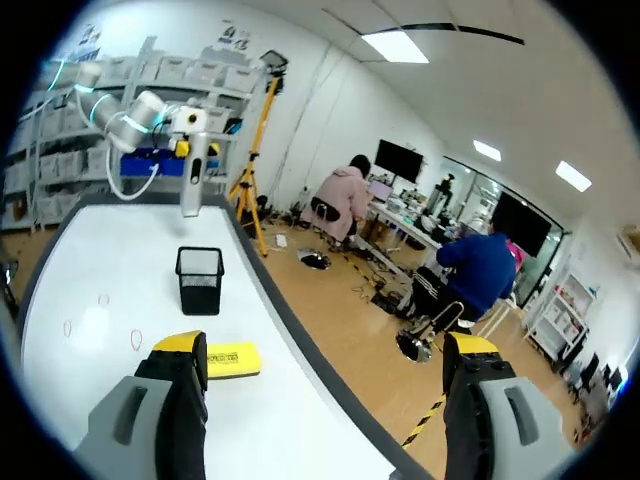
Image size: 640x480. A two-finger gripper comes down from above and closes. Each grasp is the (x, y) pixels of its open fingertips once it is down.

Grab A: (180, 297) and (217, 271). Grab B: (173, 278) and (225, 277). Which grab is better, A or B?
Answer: B

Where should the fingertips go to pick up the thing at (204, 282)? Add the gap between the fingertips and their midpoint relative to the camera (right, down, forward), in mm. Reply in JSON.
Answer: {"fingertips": [[174, 270], [225, 276]], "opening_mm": 90, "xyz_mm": [-205, 47, 299]}

